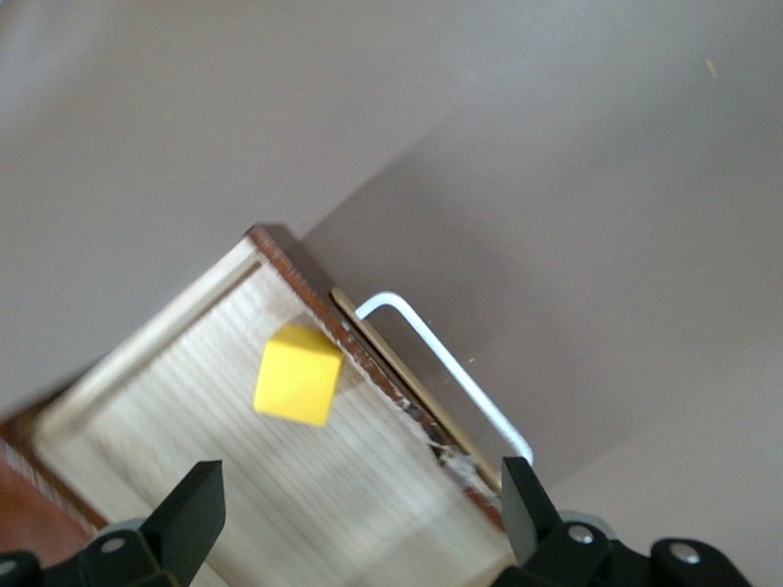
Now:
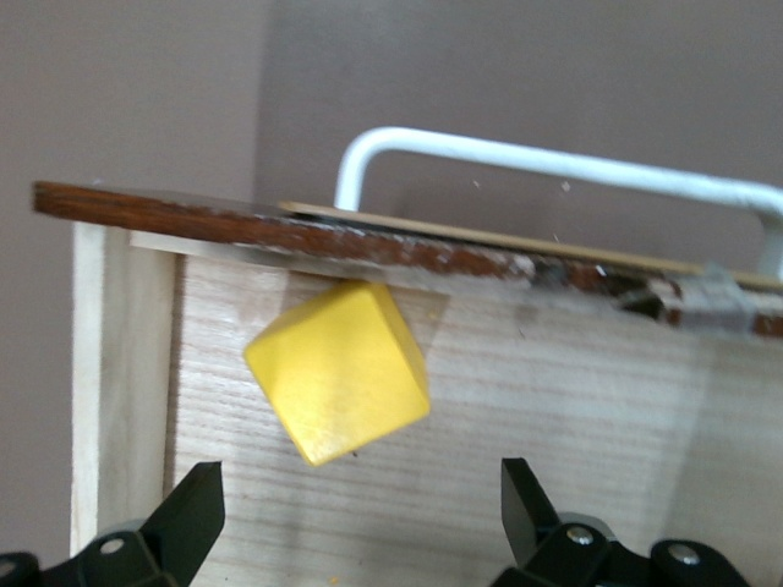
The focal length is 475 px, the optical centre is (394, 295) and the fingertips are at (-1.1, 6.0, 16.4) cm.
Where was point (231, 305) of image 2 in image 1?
[267, 299]
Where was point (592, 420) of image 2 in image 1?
[386, 484]
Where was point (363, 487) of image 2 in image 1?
[254, 433]
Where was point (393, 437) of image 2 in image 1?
[290, 422]
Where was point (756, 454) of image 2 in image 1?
[444, 556]
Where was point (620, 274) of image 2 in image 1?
[439, 431]
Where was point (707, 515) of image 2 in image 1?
[402, 569]
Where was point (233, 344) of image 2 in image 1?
[251, 318]
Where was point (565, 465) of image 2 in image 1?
[357, 496]
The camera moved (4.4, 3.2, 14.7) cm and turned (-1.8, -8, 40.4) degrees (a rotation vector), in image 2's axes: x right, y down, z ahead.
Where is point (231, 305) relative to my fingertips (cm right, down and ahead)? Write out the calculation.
In image 1: (267, 299)
Lens distortion: small
Without the rotation = (267, 299) rotated by (1.8, 8, -40.4) degrees = (358, 342)
Shift in x = 358 − 231 = 127 px
Pixels from centre = 358 − 394 = -36 px
Depth = (focal length × move right − pixels from centre × move ahead) / shift = (475 × 4.4 − (-36) × 14.7) / 127 = (2090 − (-529.2)) / 127 = 2619.2 / 127 = 20.6 cm
Right of the camera = (x − centre x) × depth / focal length = (231 − 394) × 20.6 / 475 = -7.1 cm
Down from the camera = (y − centre y) × depth / focal length = (305 − 295) × 20.6 / 475 = 0.4 cm
Offset = (right, down, depth) − fingertips = (-7.1, 0.4, 20.6) − (-1.1, 6.0, 16.4) = (-6.0, -5.6, 4.2) cm
Is that point where the fingertips would close? no
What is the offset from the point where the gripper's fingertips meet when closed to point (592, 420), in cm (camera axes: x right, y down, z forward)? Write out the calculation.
In image 1: (386, 484)
Lens distortion: small
Without the rotation = (386, 484) rotated by (1.8, 8, -40.4) degrees = (569, 410)
Shift in x = 569 − 592 = -23 px
Pixels from centre = 569 − 394 = 175 px
Depth = (focal length × move right − pixels from centre × move ahead) / shift = (475 × 4.4 − 175 × 14.7) / (-23) = (2090 − 2572.5) / (-23) = -482.5 / (-23) = 21.0 cm
Right of the camera = (x − centre x) × depth / focal length = (592 − 394) × 21.0 / 475 = 8.8 cm
Down from the camera = (y − centre y) × depth / focal length = (420 − 295) × 21.0 / 475 = 5.5 cm
Offset = (right, down, depth) − fingertips = (8.8, 5.5, 21.0) − (-1.1, 6.0, 16.4) = (9.9, -0.5, 4.6) cm
Is that point where the fingertips would close? no
